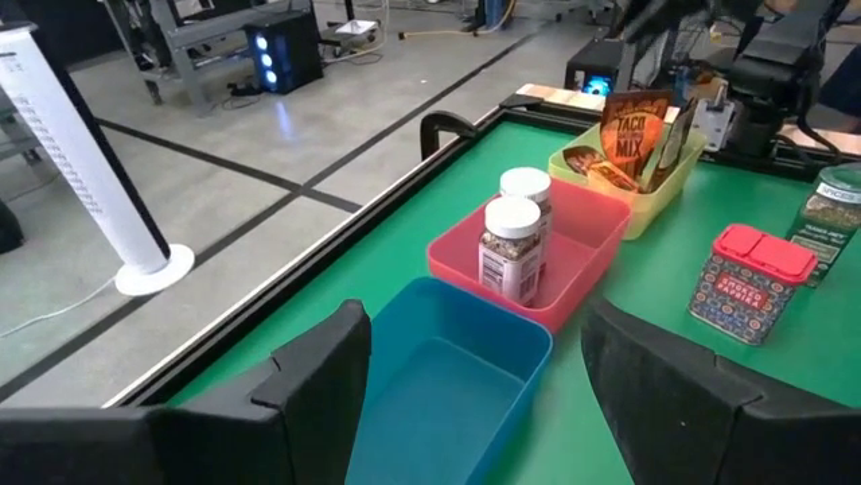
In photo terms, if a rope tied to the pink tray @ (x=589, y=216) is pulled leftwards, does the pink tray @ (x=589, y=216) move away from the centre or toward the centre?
Toward the centre
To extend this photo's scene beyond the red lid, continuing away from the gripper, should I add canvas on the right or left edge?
Right
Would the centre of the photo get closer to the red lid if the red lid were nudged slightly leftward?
Yes
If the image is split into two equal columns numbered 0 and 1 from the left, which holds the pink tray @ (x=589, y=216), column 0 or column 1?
Column 1
